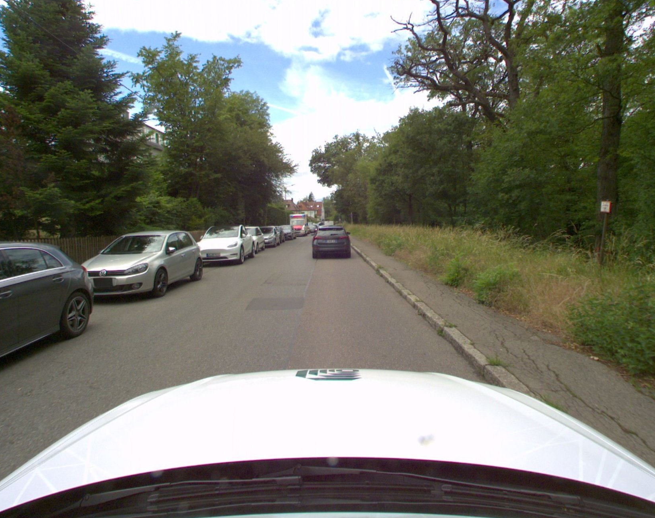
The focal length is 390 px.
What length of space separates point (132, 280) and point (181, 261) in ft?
7.24

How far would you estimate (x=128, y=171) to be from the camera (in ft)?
38.0

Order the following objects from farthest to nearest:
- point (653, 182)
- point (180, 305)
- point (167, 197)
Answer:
point (167, 197) → point (653, 182) → point (180, 305)

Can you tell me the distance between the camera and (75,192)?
11.5 meters

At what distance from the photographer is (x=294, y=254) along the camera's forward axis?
19.5 meters

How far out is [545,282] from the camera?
20.1 ft

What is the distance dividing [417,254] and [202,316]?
801 cm

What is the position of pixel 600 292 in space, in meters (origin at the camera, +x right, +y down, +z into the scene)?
(2.85, 0.33, 4.15)

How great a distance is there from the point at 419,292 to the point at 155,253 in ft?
19.5

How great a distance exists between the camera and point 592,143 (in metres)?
17.0

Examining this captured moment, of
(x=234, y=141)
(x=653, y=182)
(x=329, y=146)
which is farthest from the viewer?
(x=329, y=146)

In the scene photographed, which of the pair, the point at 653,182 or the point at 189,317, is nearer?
the point at 189,317

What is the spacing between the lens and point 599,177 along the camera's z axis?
46.0ft

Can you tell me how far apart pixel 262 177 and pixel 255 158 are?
198 inches

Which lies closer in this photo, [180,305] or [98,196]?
[180,305]

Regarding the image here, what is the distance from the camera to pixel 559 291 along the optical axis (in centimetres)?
575

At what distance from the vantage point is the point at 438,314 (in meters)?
5.96

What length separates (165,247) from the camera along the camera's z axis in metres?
9.28

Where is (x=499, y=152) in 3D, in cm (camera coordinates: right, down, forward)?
(763, -472, 1705)

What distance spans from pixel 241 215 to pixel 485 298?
2486 centimetres

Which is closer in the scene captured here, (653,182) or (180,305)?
(180,305)

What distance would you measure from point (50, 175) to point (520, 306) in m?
11.8

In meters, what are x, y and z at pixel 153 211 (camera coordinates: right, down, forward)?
(-8.53, -2.34, 18.62)
